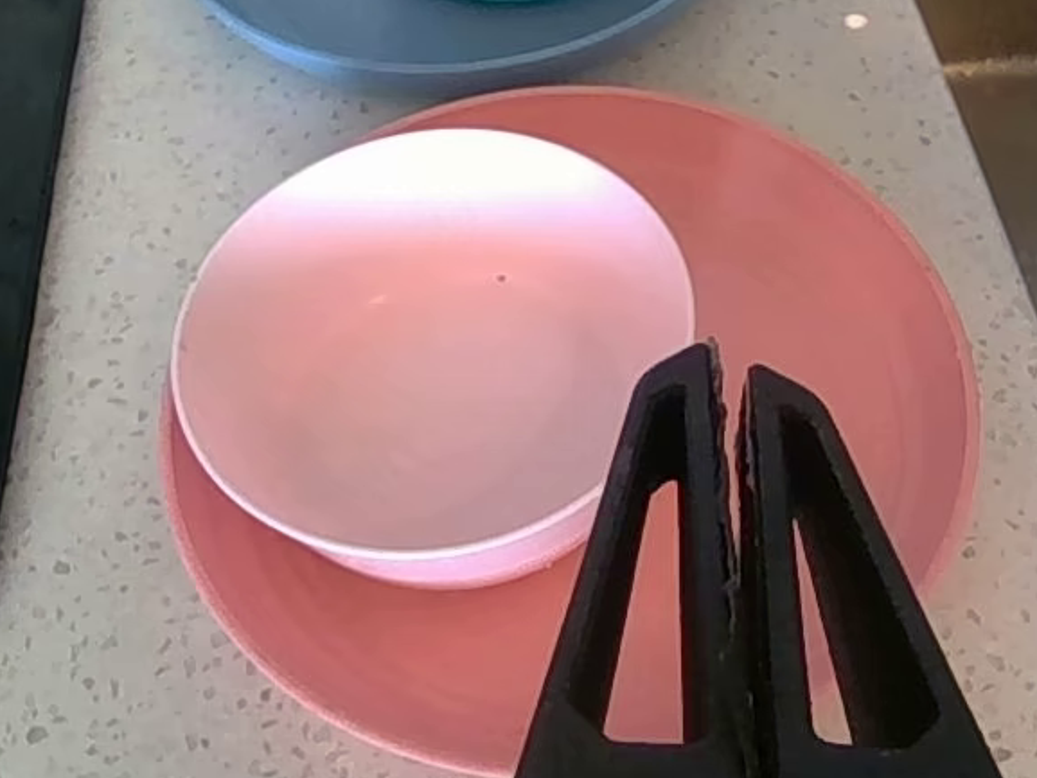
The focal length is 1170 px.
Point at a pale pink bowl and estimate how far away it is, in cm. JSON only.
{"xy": [443, 293], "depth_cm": 32.9}
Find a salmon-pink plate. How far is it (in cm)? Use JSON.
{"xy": [419, 662], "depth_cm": 28.4}
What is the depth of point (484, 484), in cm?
31.2
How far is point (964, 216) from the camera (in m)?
0.363
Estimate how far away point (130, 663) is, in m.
0.300
